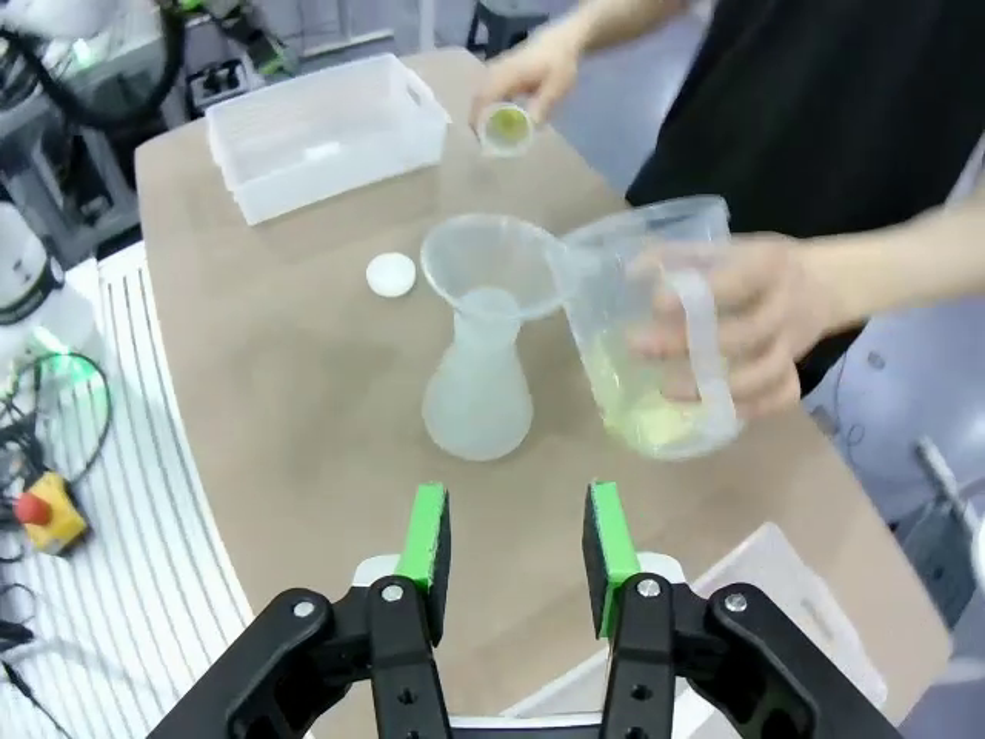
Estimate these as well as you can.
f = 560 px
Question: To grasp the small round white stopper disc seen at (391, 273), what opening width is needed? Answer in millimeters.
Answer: The small round white stopper disc seen at (391, 273) is approximately 53 millimeters in width.

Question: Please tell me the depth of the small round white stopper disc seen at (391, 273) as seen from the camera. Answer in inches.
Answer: Seen from the camera, the small round white stopper disc seen at (391, 273) lies at a depth of 23.6 inches.

